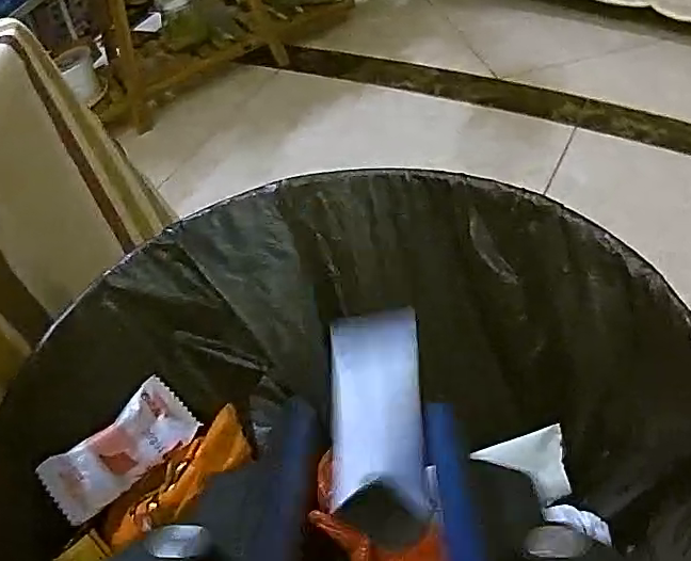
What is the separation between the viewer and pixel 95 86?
1.360m

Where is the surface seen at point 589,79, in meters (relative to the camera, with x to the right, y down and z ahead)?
(0.490, -0.404, 1.221)

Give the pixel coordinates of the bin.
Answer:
[668, 334]

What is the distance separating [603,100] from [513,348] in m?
1.047

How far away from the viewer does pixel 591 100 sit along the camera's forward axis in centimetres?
117.4

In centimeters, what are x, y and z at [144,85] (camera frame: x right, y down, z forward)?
(-43.9, -41.8, 134.2)

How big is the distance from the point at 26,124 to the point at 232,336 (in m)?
0.167

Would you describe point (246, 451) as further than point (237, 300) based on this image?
No

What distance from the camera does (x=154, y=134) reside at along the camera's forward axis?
1338 mm

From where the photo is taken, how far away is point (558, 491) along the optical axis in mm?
261

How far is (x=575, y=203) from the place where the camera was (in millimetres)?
1012

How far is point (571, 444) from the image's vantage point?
0.876 ft

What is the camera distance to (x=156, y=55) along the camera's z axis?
1.404m

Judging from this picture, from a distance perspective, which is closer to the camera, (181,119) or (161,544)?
(161,544)

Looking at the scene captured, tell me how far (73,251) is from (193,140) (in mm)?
994

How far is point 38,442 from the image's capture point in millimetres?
248

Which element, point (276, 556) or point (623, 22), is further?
point (623, 22)

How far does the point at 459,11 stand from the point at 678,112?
0.605m
